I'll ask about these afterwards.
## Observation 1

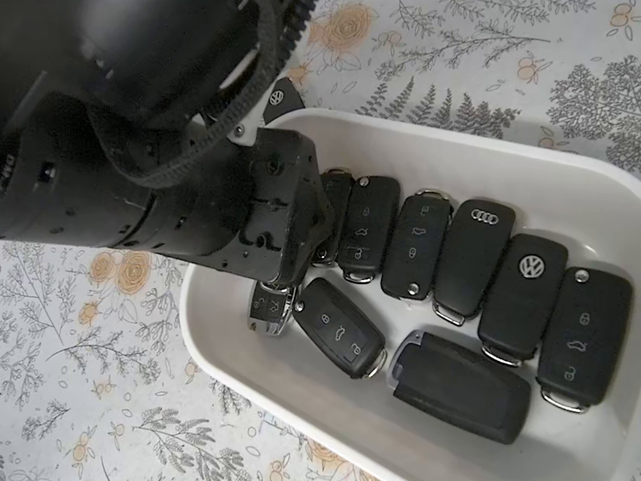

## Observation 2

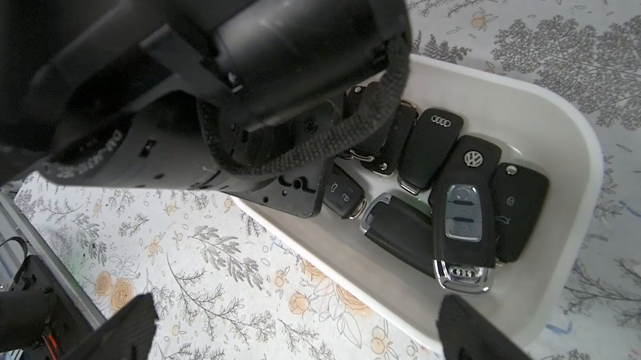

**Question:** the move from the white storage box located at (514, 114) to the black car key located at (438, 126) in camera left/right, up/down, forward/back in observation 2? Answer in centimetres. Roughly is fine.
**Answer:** 4 centimetres left, 1 centimetre down, 4 centimetres forward.

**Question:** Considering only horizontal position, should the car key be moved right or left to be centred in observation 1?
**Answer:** Left.

